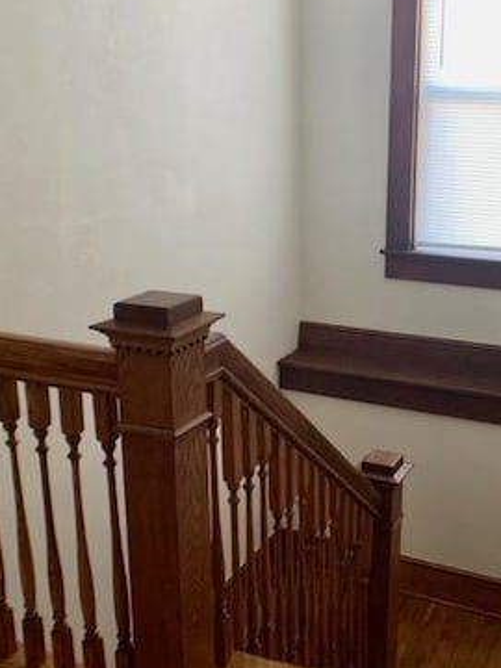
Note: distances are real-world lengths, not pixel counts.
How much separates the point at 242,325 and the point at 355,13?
4.87 ft

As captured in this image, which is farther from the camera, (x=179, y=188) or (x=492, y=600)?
(x=492, y=600)

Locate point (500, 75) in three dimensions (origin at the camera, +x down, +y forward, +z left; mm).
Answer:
(-1106, 3514, -1074)

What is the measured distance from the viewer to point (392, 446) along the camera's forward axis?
12.8ft

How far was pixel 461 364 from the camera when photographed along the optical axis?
3819mm

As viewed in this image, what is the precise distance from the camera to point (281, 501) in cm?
212

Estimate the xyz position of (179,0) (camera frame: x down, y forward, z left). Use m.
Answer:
(-1.17, 2.99, 0.24)

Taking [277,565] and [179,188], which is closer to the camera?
[277,565]

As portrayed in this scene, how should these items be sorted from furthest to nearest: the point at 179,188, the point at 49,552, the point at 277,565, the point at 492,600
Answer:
the point at 492,600 > the point at 179,188 > the point at 277,565 > the point at 49,552

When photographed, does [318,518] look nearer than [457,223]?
Yes

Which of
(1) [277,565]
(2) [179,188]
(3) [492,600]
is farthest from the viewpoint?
(3) [492,600]

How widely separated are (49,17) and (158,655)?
5.73ft

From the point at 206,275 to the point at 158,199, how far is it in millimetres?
462

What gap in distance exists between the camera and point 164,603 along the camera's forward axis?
169cm

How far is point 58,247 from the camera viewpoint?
2.56 metres

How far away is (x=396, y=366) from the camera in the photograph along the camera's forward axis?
3.92 metres

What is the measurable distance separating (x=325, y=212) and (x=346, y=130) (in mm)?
396

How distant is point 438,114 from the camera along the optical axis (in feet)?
12.1

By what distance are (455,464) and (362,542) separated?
1.25m

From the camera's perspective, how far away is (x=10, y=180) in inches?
93.3

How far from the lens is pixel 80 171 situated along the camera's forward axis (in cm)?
262

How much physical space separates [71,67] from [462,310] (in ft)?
6.81

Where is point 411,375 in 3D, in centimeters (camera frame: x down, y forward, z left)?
(19, 382, -75)
